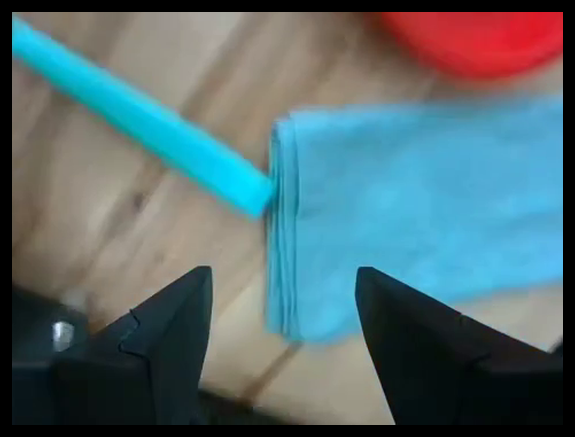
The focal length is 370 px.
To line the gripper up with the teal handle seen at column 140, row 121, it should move 55 mm left and 43 mm up.
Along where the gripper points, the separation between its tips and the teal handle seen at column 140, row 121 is 53 mm.
